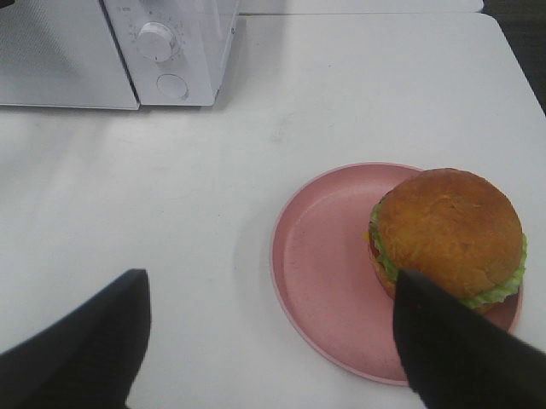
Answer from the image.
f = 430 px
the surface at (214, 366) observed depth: 34 cm
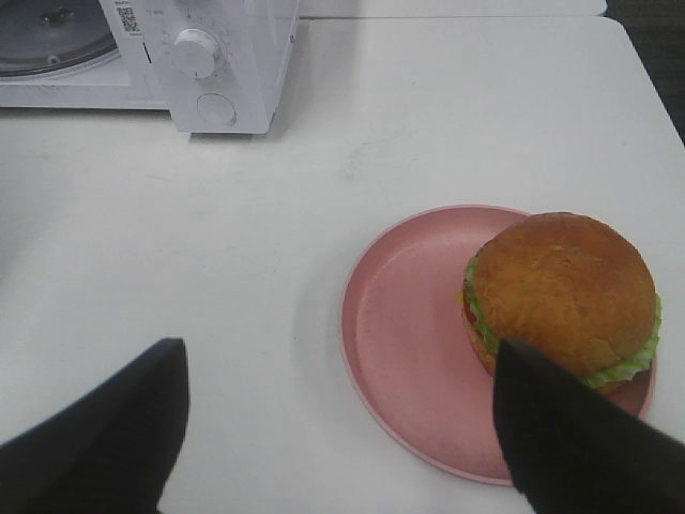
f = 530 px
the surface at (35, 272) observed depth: 45 cm
